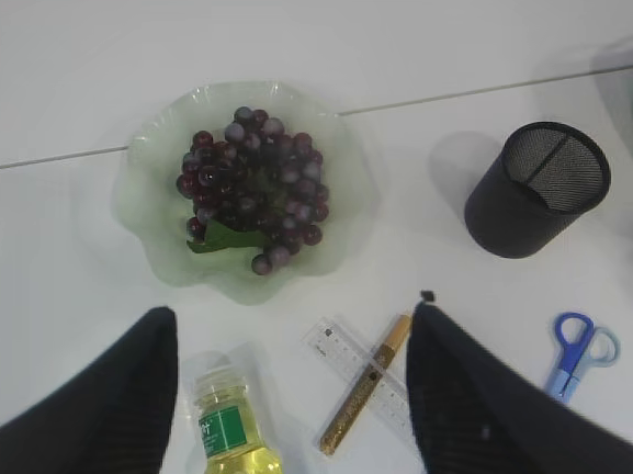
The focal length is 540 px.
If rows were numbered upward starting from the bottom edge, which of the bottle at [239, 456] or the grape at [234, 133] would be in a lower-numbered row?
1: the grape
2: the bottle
2: the bottle
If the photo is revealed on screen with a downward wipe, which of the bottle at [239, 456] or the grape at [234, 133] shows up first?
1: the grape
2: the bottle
1: the grape
